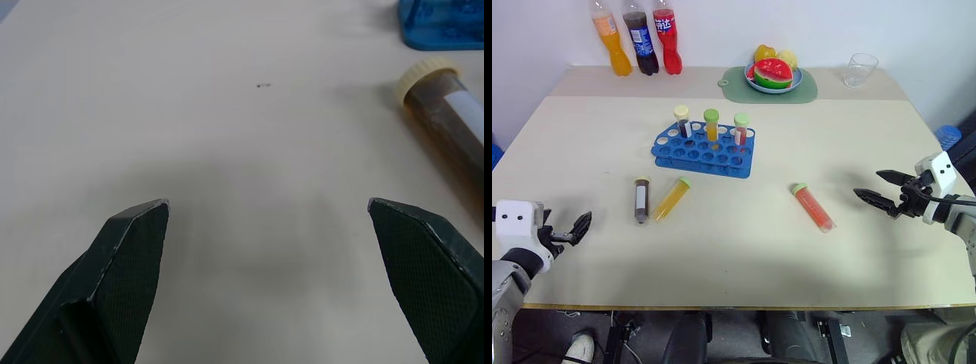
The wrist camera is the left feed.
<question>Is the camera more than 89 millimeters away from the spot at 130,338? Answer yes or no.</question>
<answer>No</answer>
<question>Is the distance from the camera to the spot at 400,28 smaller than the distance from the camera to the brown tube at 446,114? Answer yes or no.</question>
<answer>No</answer>
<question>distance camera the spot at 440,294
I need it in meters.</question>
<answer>0.066 meters</answer>
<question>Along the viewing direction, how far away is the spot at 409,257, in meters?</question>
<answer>0.078 meters</answer>
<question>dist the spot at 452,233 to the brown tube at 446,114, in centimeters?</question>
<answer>11.7 centimeters</answer>
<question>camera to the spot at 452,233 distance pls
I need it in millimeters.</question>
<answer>69 millimeters</answer>
